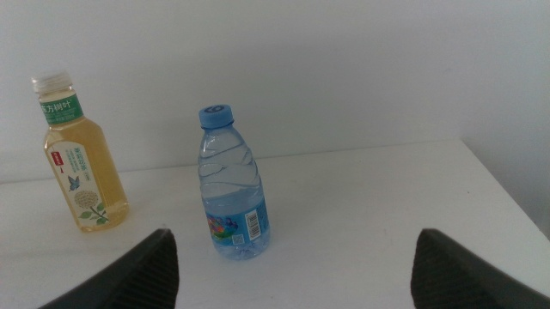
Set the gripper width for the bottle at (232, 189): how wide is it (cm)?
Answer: 6.1
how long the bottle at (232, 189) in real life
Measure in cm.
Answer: 16.6
